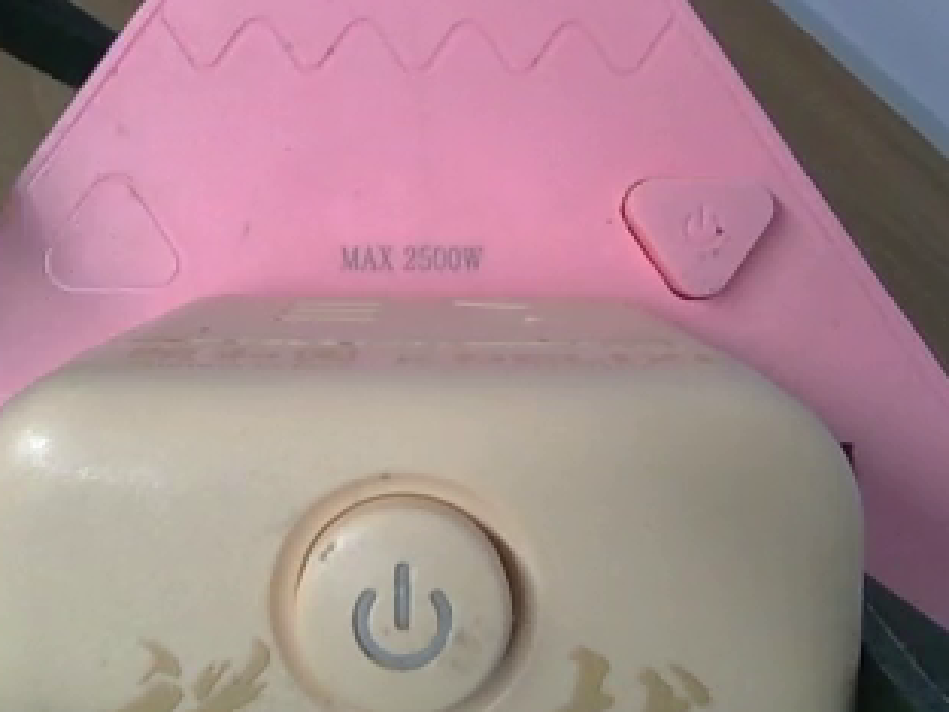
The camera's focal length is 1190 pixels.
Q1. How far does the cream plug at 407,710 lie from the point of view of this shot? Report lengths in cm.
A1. In this image, the depth of the cream plug at 407,710 is roughly 7.1 cm.

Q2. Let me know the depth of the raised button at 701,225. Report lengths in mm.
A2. In camera coordinates, the raised button at 701,225 has a depth of 130 mm.

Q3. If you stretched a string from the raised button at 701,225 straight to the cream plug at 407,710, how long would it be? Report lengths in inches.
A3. The distance of the raised button at 701,225 from the cream plug at 407,710 is about 2.9 in.

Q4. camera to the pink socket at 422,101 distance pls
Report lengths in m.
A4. Looking through the camera, the pink socket at 422,101 is about 0.133 m away.

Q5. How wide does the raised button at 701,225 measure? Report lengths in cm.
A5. Width-wise, the raised button at 701,225 comes in at 1.4 cm.

